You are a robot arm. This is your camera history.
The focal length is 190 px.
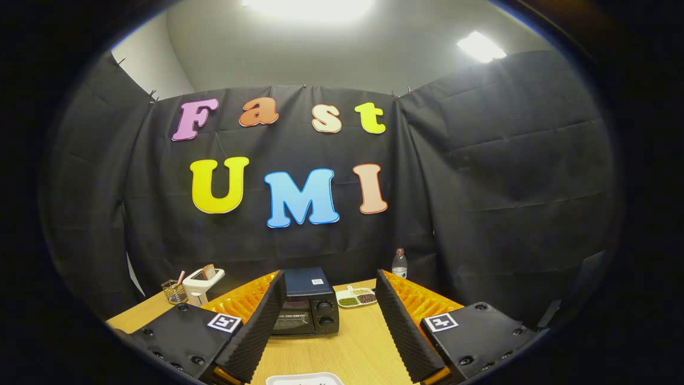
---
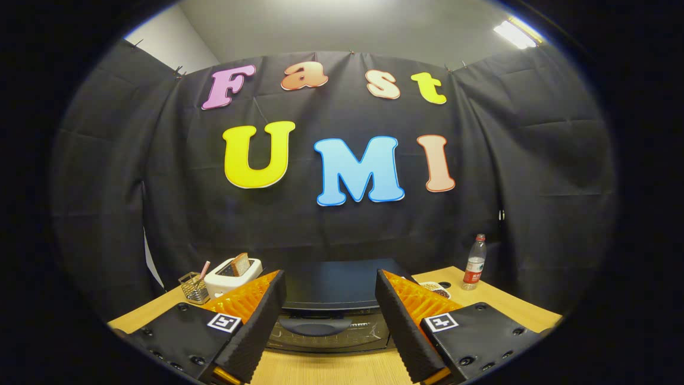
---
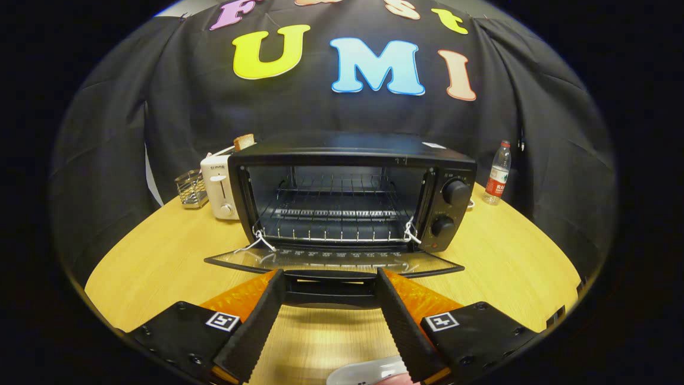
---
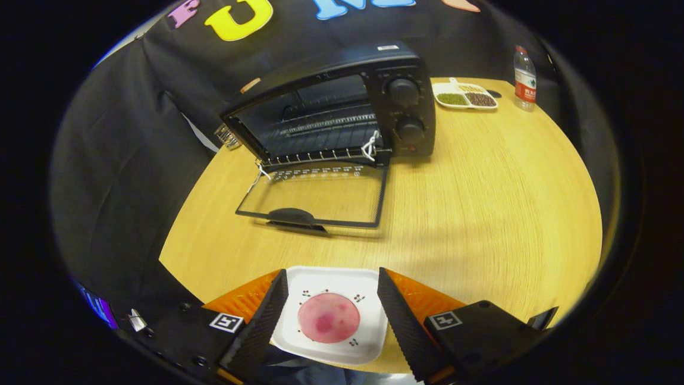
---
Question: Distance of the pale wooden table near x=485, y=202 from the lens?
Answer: Close to 216 millimetres.

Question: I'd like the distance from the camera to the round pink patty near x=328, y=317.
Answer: About 180 millimetres from the camera.

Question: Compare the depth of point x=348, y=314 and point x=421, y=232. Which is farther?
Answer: Point x=421, y=232 is further away.

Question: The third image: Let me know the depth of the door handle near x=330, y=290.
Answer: 133 millimetres, roughly.

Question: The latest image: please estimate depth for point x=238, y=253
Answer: 289 millimetres or so.

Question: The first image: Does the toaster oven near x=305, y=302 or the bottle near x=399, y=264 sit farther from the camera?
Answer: The bottle is further away.

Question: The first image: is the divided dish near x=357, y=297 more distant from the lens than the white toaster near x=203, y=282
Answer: yep

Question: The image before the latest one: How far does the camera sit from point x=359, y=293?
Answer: I'd estimate 132 millimetres.

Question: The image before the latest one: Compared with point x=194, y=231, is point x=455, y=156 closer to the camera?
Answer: yep

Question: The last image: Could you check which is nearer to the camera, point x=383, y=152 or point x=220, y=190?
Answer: That would be point x=383, y=152.

